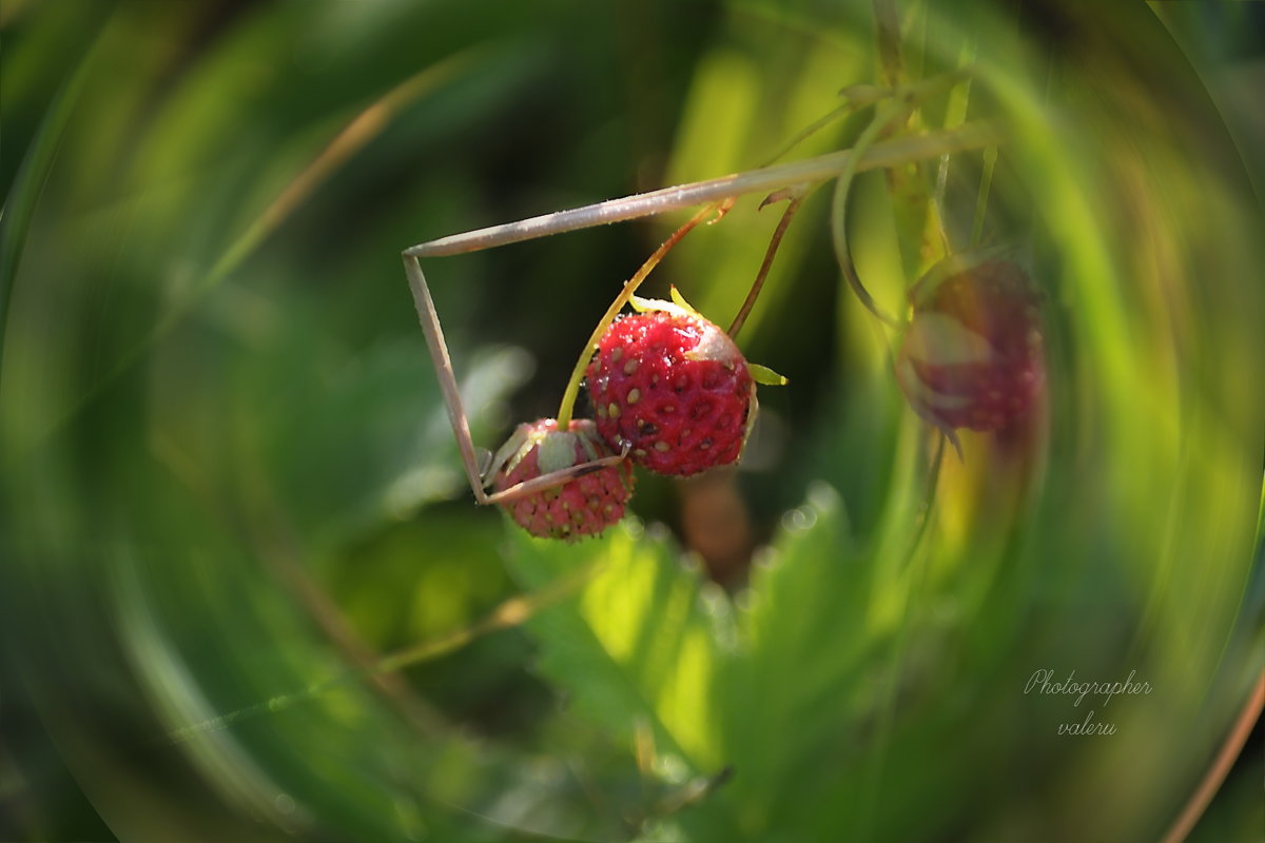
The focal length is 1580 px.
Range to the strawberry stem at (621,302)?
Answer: roughly 106 millimetres
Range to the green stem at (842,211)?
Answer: roughly 101 millimetres
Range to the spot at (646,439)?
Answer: roughly 109 millimetres
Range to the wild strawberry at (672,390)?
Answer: roughly 107 millimetres
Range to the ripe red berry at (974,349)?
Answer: roughly 112 millimetres
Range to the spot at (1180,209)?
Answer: roughly 119 millimetres
